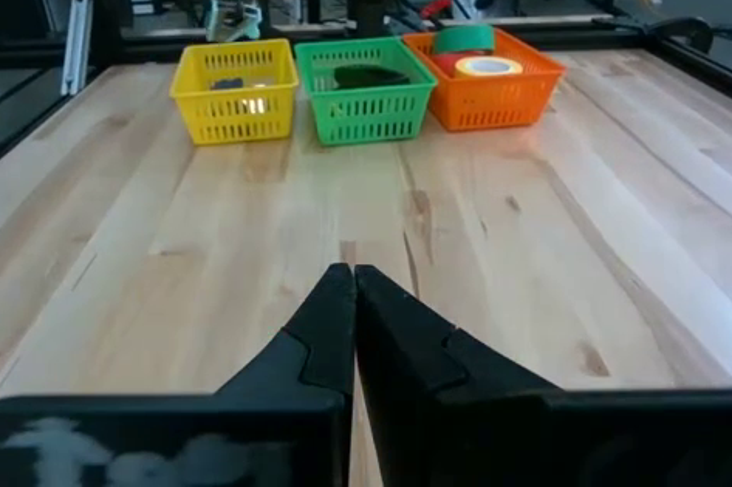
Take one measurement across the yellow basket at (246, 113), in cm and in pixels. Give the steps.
Real size ≈ 10.5 cm
Opposite edges: (172, 97), (296, 87)
Apparent size = √((296 − 172)² + (97 − 87)²) = 124 px
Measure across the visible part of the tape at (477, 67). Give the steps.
Real size ≈ 6.1 cm
Opposite edges: (455, 66), (522, 66)
Apparent size = 522 − 455 = 67 px
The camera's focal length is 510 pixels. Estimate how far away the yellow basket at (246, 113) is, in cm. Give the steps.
Depth = focal length × real size / apparent size = 510 × 10.5 / 124 = 43.2 cm
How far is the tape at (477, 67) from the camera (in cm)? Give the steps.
Depth = focal length × real size / apparent size = 510 × 6.1 / 67 = 46.4 cm
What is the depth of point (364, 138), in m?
0.449
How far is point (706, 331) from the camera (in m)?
0.260
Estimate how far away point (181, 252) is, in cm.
33.4
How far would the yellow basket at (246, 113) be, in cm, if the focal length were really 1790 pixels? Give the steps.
Depth = focal length × real size / apparent size = 1790 × 10.5 / 124 = 151.6 cm
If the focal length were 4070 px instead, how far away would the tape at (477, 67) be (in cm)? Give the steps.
Depth = focal length × real size / apparent size = 4070 × 6.1 / 67 = 370.6 cm
